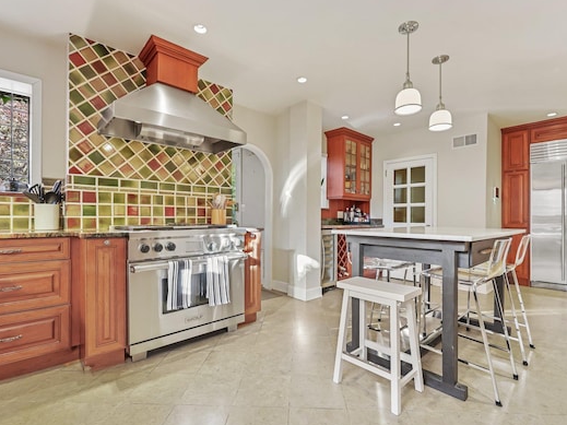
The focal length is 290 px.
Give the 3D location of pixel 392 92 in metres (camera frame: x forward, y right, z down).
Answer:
(3.42, 1.29, -1.41)

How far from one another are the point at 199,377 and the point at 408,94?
252 centimetres

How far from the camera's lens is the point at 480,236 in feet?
5.37

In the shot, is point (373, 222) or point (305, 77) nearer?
point (305, 77)

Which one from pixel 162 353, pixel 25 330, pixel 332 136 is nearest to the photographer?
pixel 25 330

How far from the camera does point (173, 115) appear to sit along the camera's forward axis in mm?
2336

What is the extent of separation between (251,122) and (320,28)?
1799 millimetres

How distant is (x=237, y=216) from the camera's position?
4661 millimetres

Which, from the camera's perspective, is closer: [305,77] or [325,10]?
[325,10]

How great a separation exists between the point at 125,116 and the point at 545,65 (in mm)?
3767

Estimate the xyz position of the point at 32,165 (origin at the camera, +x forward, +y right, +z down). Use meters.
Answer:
(2.46, -2.06, -0.38)

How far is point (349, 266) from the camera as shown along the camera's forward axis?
174 inches

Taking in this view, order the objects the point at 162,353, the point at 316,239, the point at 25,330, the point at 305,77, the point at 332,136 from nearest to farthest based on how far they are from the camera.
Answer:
1. the point at 25,330
2. the point at 162,353
3. the point at 305,77
4. the point at 316,239
5. the point at 332,136

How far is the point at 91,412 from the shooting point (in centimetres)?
154

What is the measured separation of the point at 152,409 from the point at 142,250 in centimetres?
99

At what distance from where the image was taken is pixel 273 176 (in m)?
4.10

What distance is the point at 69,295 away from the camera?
2.00 metres

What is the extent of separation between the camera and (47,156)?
2.48 metres

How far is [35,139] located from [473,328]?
3993 mm

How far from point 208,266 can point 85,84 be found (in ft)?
5.94

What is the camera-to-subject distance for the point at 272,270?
4147 millimetres

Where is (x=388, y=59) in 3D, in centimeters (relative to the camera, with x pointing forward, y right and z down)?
(272, 98, -142)
